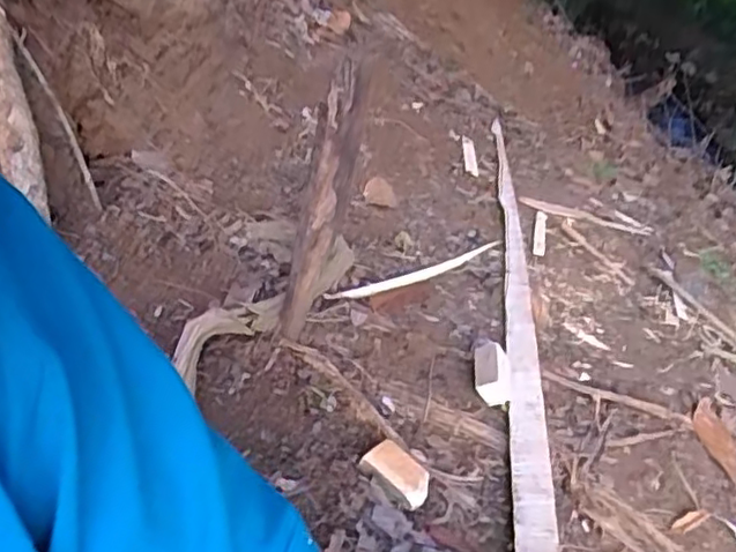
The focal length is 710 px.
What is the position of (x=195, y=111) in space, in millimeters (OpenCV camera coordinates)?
(-324, -311, 1356)

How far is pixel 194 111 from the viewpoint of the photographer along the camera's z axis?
135.8 cm

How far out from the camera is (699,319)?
140.3 cm

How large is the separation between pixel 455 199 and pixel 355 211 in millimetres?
313

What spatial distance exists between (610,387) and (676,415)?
0.106 meters

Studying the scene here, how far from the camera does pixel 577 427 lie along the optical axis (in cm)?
99.8

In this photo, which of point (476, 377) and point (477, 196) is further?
point (477, 196)

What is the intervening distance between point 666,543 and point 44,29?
3.709 ft

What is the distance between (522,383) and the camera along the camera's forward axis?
102.5 centimetres

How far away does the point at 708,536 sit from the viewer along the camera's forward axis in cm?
89.7

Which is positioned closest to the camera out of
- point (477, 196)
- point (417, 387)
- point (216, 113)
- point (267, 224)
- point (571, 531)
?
point (571, 531)

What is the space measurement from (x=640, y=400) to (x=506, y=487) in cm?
32.8

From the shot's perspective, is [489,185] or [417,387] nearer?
[417,387]

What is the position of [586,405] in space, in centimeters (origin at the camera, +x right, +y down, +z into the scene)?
(32.6, 19.4, 104.0)

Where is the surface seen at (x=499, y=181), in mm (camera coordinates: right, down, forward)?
(334, -239, 1776)

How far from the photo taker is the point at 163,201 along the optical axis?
112.1 cm

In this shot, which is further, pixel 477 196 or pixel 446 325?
pixel 477 196

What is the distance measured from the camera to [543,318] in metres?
1.241

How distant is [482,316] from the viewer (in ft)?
3.933

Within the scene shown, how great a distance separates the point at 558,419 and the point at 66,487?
2.886ft

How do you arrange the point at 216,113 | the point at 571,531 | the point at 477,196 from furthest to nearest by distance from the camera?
1. the point at 477,196
2. the point at 216,113
3. the point at 571,531

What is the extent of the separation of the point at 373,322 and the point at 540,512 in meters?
0.382

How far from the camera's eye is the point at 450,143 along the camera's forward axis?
6.129 ft
